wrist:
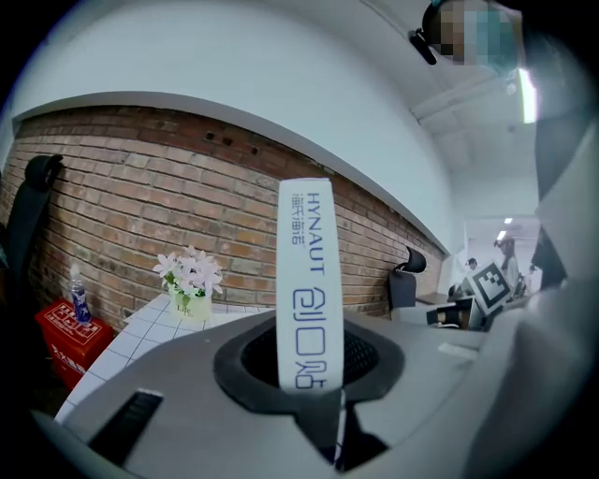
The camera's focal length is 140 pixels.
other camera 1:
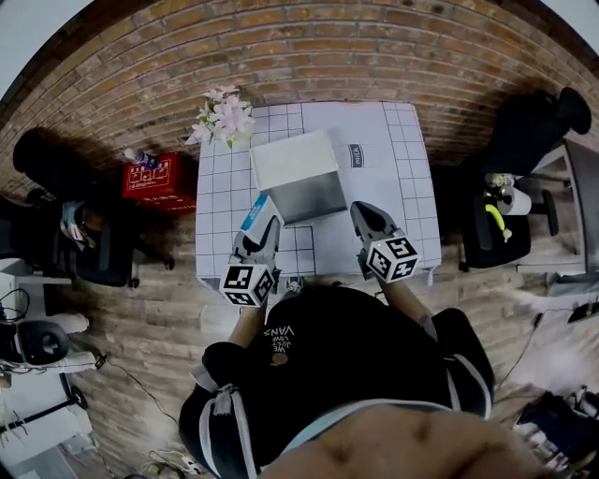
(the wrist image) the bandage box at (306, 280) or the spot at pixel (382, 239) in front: bandage box at (306, 280)
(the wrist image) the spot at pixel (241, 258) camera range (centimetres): 51.5
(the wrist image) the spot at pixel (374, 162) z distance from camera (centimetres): 65.1
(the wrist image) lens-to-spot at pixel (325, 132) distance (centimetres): 51.3
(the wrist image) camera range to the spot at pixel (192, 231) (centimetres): 43.4
